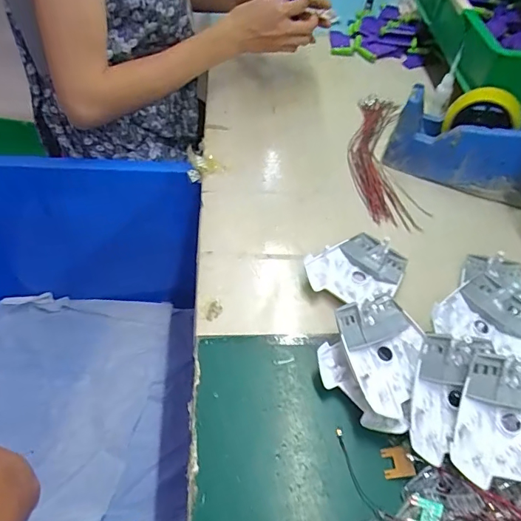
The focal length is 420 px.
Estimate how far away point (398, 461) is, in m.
0.368
